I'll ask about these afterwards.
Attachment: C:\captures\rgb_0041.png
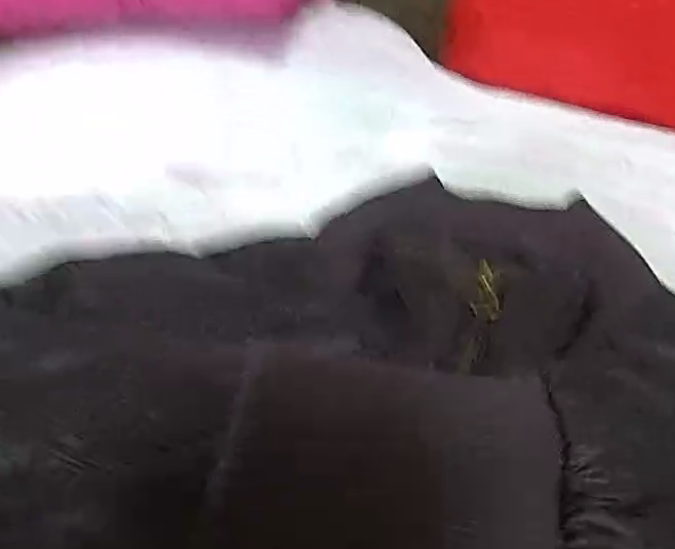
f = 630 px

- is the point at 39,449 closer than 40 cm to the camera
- yep
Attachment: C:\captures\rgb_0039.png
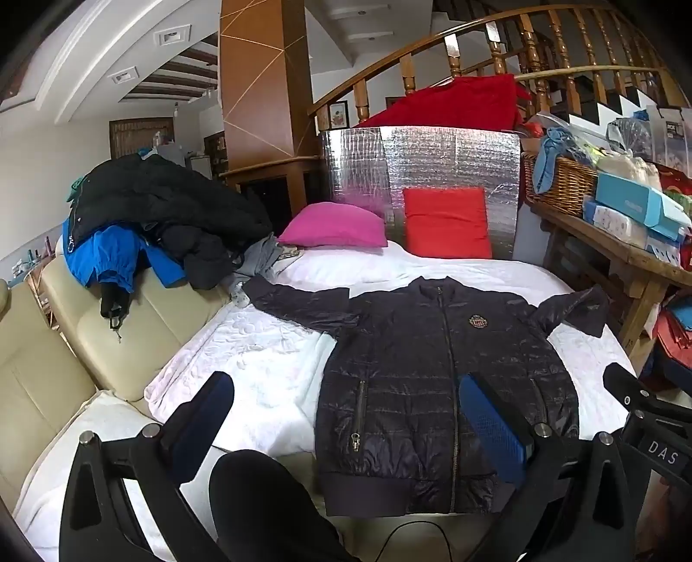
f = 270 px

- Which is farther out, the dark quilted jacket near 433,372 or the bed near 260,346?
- Probably the bed.
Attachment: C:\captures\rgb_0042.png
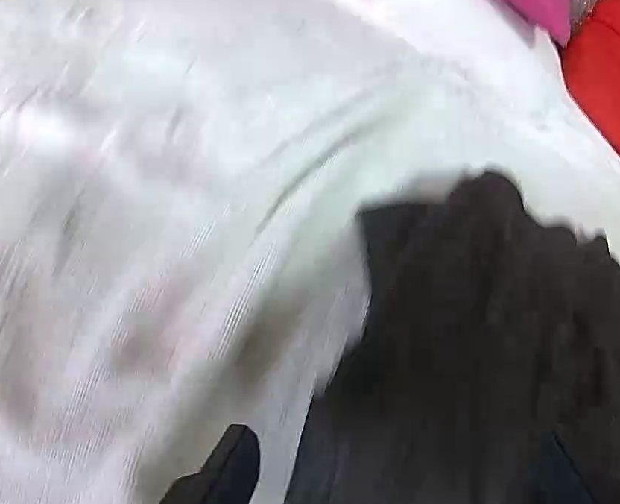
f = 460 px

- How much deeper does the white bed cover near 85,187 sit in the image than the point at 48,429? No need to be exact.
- About 6 cm further away.
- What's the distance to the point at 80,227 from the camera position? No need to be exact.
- Depth: 21 cm.
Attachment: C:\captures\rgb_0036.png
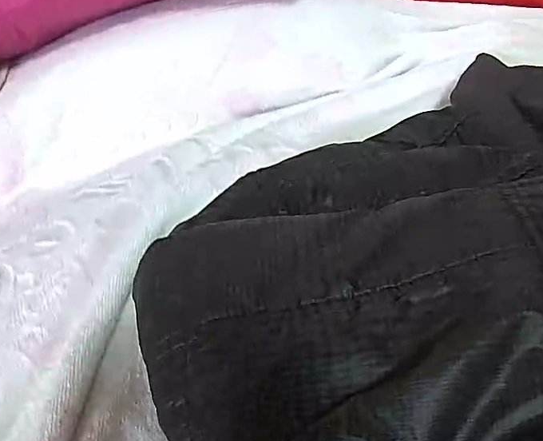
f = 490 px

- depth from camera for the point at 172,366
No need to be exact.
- It's roughly 17 cm from the lens.
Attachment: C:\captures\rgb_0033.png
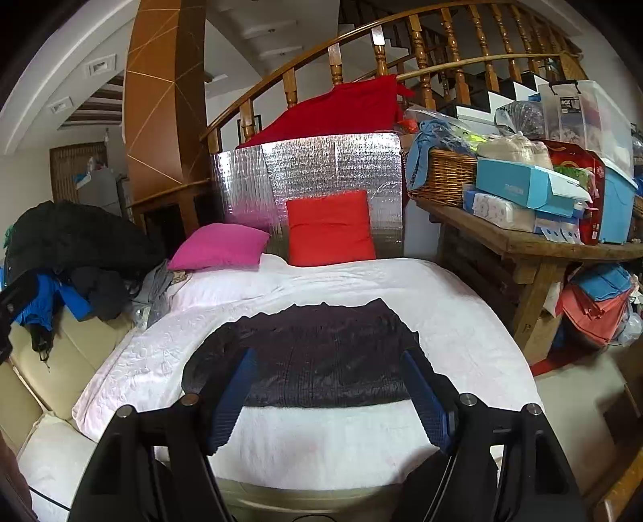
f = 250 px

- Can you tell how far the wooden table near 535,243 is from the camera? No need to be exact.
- Roughly 48 cm from the viewpoint.
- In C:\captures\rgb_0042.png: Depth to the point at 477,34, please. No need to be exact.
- Approximately 53 cm.
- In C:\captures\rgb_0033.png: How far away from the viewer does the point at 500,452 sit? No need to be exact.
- Depth: 27 cm.
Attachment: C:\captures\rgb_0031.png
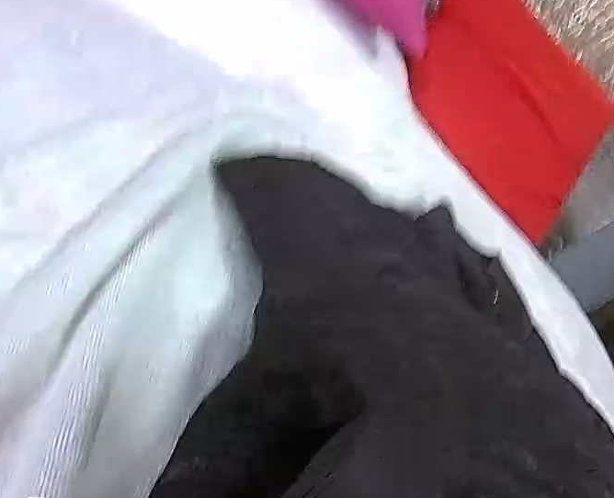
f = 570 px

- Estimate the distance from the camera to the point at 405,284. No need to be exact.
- Maybe 35 cm.
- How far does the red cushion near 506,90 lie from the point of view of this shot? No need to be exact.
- The depth is 91 cm.
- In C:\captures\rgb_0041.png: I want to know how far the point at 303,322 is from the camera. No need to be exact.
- It's 26 cm away.
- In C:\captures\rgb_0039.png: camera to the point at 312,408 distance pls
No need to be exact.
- About 46 cm from the camera.
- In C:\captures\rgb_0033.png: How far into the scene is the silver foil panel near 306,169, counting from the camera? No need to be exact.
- About 119 cm.
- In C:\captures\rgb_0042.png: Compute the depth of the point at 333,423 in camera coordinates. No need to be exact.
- Roughly 20 cm.
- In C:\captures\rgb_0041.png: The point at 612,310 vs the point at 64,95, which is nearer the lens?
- The nearer one is the point at 612,310.
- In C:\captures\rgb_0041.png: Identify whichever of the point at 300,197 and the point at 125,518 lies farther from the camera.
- The farther one is the point at 300,197.
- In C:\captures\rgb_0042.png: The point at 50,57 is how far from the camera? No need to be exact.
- 27 cm, roughly.
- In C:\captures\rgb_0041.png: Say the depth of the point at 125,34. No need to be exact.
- 50 cm from the camera.
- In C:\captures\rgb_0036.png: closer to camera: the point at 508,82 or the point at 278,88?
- The nearer one is the point at 508,82.
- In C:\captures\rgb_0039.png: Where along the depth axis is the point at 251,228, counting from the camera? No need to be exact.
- Looks like 94 cm.
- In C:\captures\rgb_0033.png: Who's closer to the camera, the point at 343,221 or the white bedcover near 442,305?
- The white bedcover near 442,305 is the nearer one.
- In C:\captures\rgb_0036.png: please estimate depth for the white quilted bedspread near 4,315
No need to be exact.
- 28 cm or so.
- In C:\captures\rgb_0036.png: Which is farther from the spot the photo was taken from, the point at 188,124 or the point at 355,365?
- I think the point at 188,124.
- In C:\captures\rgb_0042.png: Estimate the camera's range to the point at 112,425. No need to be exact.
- 17 cm.
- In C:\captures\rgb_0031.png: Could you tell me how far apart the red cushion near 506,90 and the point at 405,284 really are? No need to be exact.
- It comes to 70 cm.
